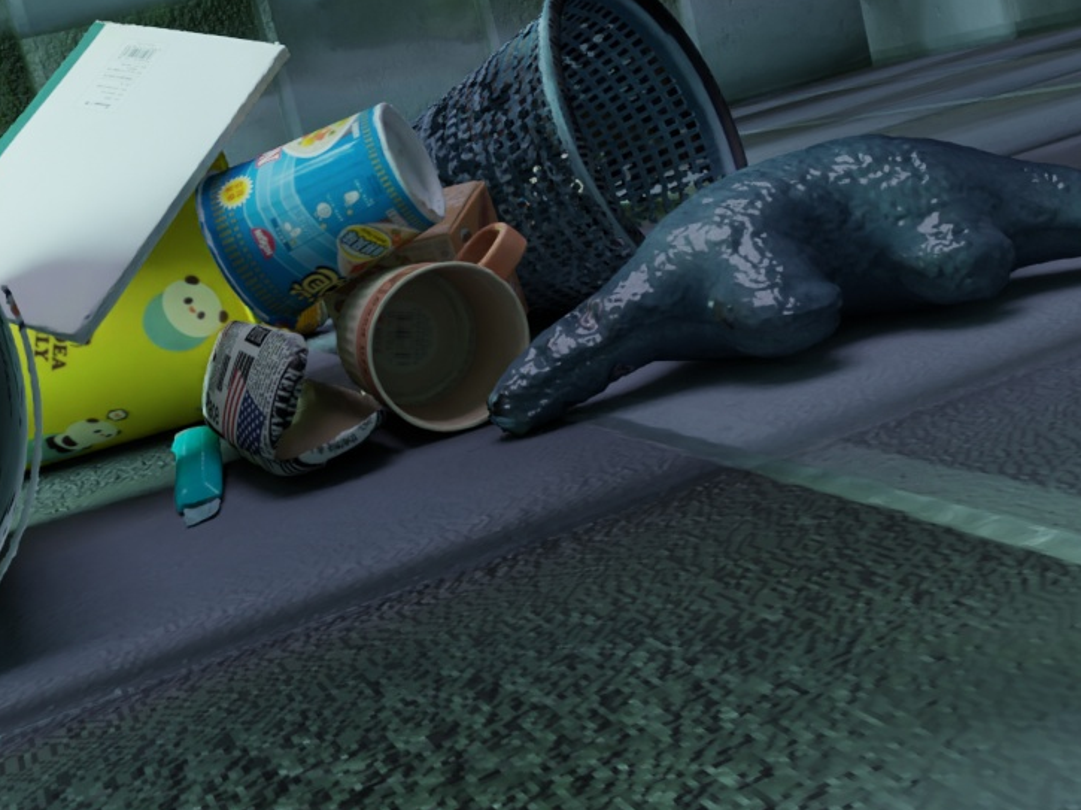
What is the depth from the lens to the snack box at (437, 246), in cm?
82.5
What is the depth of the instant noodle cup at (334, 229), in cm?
74.0
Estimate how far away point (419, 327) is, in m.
0.677
